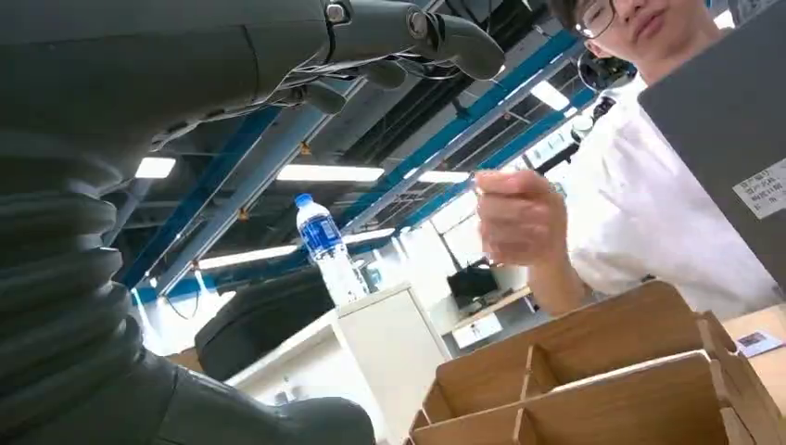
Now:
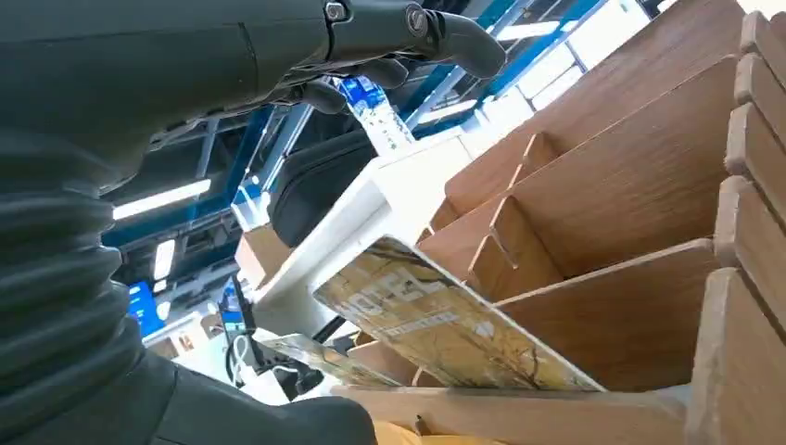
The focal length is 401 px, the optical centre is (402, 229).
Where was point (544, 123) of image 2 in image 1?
[538, 338]
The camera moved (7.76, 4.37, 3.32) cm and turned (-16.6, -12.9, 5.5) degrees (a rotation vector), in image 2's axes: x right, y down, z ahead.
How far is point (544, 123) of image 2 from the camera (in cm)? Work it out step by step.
Same point in image 1: (538, 338)
Lens distortion: small
Corrected for the turn = (538, 338) rotated by (16.6, 12.9, -5.5) degrees = (648, 205)
Shift in x = 648 - 544 = 104 px
Pixels from centre = 648 - 402 = 246 px
Depth = (focal length × move right - pixels from centre × move ahead) / shift = (401 × 7.76 - 246 × 3.32) / 104 = (3111.76 - 816.72) / 104 = 2295.04 / 104 = 22.1 cm
